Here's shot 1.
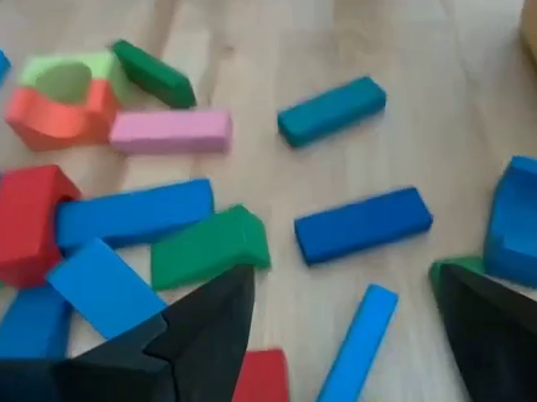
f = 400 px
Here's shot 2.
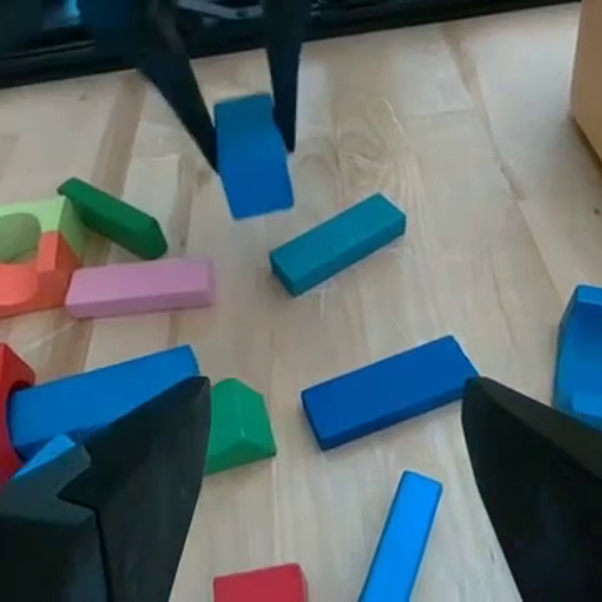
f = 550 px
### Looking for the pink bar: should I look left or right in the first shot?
left

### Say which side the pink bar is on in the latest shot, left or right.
left

